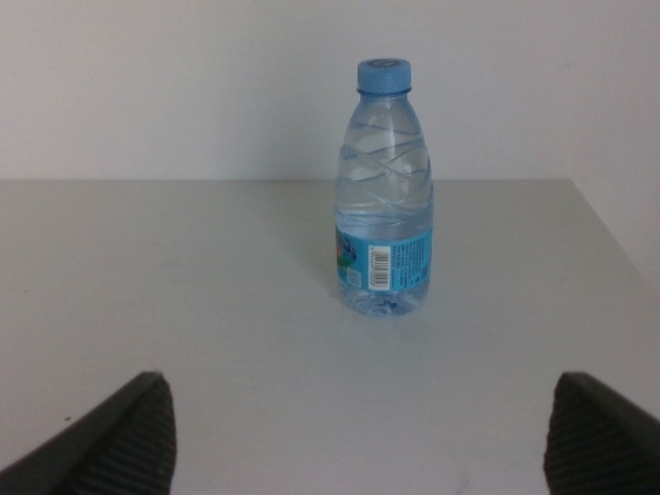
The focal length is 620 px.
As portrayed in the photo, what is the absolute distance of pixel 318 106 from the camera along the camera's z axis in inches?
23.38

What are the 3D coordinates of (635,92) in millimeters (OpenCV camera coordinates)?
(276, -140, 568)

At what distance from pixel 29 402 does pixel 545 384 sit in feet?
0.964

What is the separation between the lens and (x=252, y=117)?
0.603 metres

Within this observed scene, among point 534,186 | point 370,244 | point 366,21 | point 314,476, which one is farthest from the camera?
point 534,186

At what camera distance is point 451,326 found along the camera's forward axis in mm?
410

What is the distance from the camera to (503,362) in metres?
0.376

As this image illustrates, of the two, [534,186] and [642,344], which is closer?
[642,344]

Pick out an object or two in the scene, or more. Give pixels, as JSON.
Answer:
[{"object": "small clear water bottle", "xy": [385, 194]}]

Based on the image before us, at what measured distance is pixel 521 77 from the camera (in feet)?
1.863

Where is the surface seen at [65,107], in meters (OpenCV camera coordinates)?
(-0.259, -0.136, 0.608)

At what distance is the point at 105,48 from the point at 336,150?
23.5 cm

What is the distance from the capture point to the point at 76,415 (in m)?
0.342

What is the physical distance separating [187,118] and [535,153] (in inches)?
13.34

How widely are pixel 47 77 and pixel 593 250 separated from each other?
1.687 ft

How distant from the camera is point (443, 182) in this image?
63.0cm

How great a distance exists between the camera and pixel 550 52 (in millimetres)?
555

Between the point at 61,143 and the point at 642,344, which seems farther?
the point at 61,143
